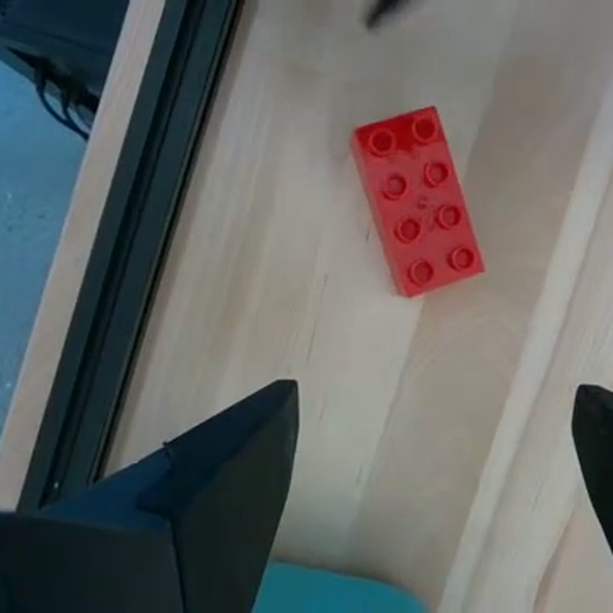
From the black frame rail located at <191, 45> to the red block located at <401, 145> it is 81 mm.
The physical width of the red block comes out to 34 mm.
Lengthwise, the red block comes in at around 64 mm.
